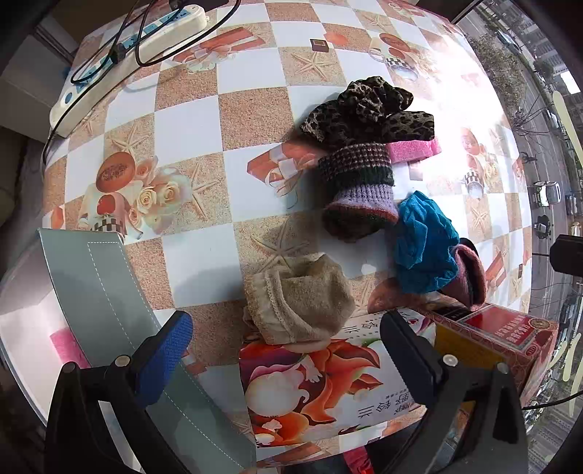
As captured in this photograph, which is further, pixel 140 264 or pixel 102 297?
pixel 140 264

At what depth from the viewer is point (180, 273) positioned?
17.5cm

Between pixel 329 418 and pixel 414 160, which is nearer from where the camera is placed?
pixel 329 418

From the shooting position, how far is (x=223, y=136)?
0.173 metres

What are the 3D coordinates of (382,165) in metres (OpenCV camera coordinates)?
(0.068, -0.059, 0.141)

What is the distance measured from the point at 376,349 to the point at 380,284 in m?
0.076

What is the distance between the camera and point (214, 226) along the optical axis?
0.580 feet

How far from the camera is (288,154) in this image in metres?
0.180

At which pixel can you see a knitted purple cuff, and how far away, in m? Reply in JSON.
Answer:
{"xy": [359, 193], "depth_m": 0.145}

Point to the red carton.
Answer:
(492, 335)

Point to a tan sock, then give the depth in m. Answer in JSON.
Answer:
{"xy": [299, 303], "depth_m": 0.133}

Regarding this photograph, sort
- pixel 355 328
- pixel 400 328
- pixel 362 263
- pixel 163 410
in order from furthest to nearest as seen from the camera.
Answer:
pixel 362 263 → pixel 355 328 → pixel 163 410 → pixel 400 328

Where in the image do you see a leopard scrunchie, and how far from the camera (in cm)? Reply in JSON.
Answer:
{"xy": [364, 106], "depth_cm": 14.4}

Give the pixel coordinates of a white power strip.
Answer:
(131, 61)

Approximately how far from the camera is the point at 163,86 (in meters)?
0.160

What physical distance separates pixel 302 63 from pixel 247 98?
0.075m

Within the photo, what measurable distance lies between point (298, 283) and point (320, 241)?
61 mm

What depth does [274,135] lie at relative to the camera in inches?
6.98

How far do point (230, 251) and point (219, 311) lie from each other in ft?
0.174

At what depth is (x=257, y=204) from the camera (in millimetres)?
179

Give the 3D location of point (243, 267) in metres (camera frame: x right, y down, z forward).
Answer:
(-0.034, 0.016, 0.181)

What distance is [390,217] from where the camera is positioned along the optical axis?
0.137 meters

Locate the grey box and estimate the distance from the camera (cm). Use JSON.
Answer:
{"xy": [109, 292], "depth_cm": 12.4}
